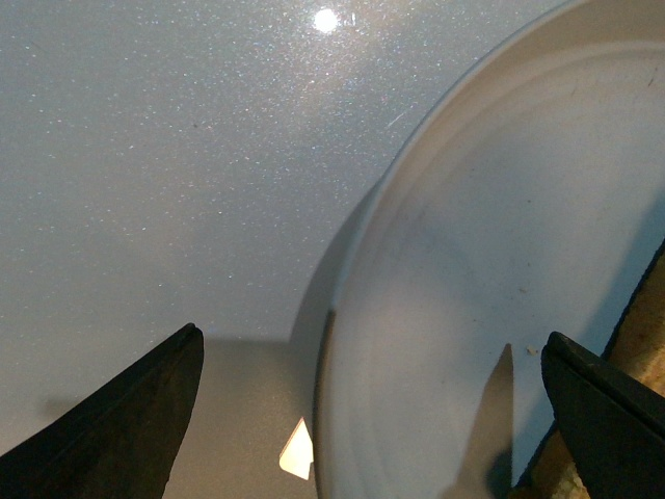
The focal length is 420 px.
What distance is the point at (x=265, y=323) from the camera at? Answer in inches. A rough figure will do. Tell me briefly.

The z-distance from the camera to the point at (x=265, y=323) is 4 in.

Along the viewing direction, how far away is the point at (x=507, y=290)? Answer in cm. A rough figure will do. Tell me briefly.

From the lens, the point at (x=507, y=290) is about 11 cm away.

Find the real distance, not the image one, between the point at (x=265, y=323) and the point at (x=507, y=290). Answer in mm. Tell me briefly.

Measured point to point, the point at (x=265, y=323) and the point at (x=507, y=290) are 66 mm apart.

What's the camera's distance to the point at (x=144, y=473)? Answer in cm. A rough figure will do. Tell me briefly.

The distance from the camera to the point at (x=144, y=473) is 8 cm.

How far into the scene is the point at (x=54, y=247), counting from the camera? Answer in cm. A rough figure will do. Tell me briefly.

The point at (x=54, y=247) appears at a camera distance of 10 cm.

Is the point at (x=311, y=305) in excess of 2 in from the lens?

yes

